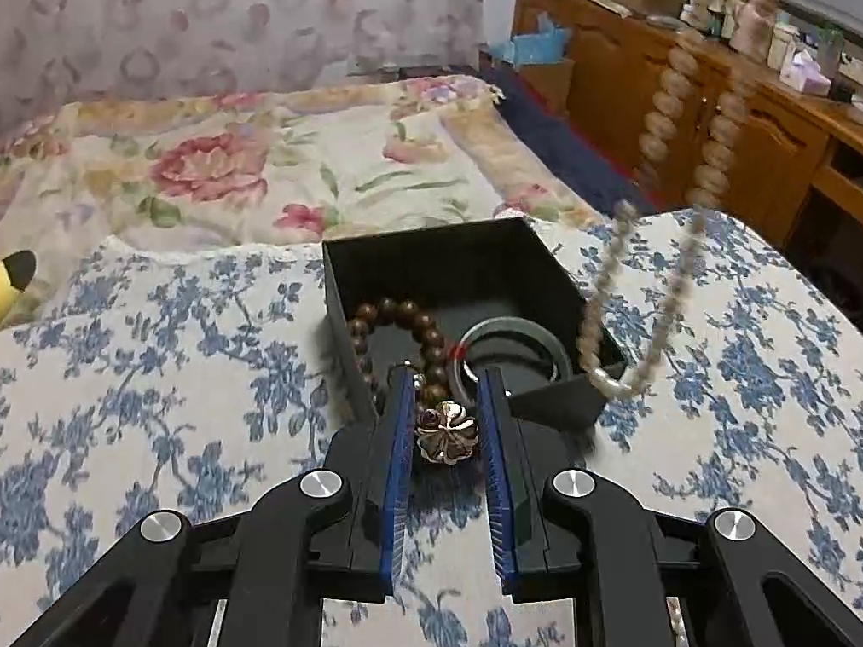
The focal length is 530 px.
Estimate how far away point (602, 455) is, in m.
0.263
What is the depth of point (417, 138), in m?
1.174
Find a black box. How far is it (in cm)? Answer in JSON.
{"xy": [469, 274], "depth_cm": 33.8}
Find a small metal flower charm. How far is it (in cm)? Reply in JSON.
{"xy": [445, 432], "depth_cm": 12.3}
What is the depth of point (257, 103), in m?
1.242
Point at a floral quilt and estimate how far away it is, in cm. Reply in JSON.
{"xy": [345, 159], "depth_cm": 107.2}
